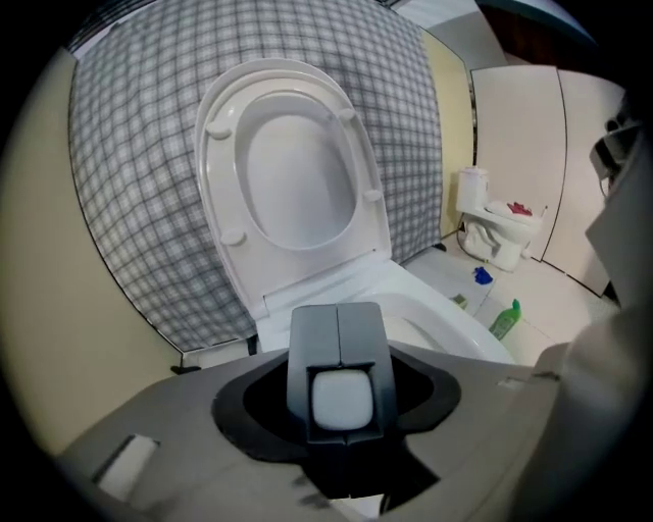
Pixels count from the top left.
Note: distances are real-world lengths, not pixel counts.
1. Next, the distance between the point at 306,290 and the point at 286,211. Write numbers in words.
Seven inches.
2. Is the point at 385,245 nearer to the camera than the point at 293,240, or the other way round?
The point at 293,240.
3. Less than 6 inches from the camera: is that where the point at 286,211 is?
No.
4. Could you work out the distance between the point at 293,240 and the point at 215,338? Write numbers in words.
Twenty-nine inches.
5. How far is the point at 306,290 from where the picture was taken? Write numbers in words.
Thirteen inches.
